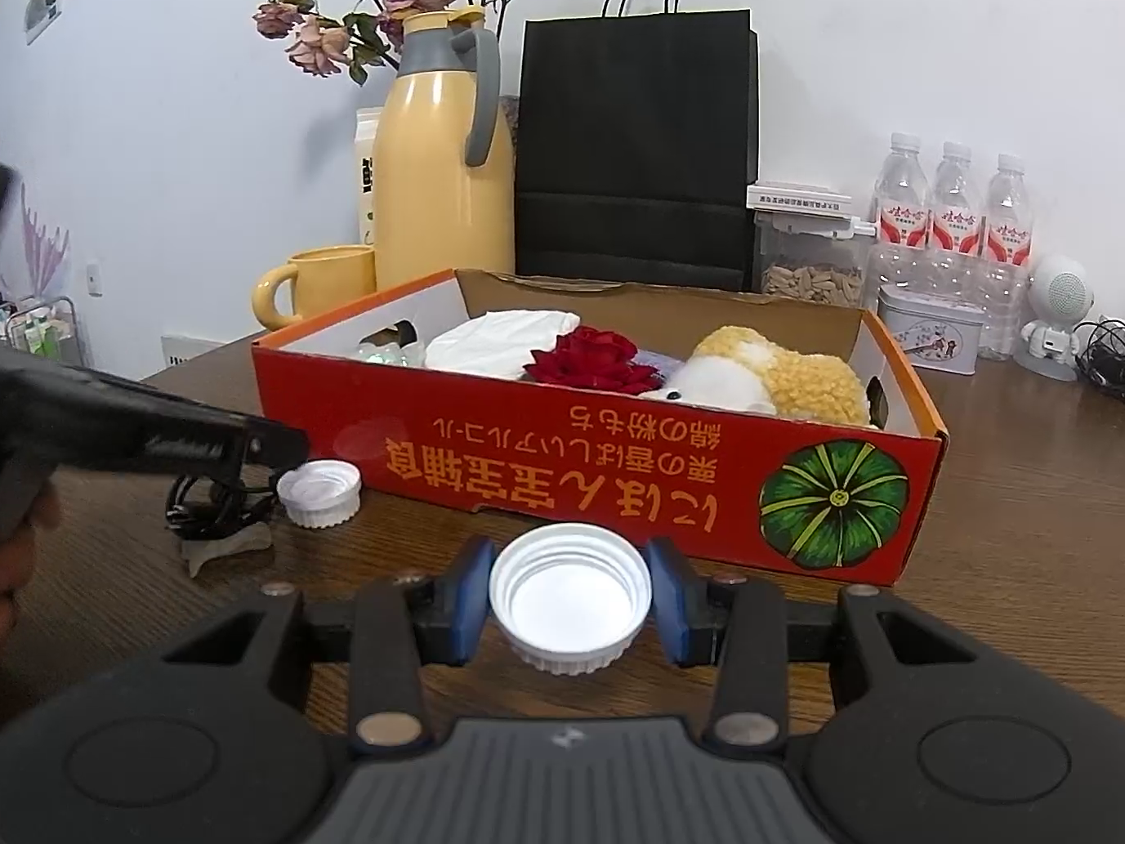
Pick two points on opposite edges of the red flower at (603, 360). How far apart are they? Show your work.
True size ≈ 6.1 cm
Opposite edges: (536, 350), (657, 369)
Apparent size = √((657 − 536)² + (369 − 350)²) = 122 px
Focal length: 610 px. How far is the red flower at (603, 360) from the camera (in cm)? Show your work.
Distance = focal length × true size / apparent size = 610 × 6.1 / 122 = 30.5 cm
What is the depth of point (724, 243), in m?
0.570
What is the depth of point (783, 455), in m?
0.217
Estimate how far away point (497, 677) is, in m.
0.189
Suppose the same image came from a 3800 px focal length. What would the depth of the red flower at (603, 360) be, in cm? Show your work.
Distance = focal length × true size / apparent size = 3800 × 6.1 / 122 = 190.0 cm
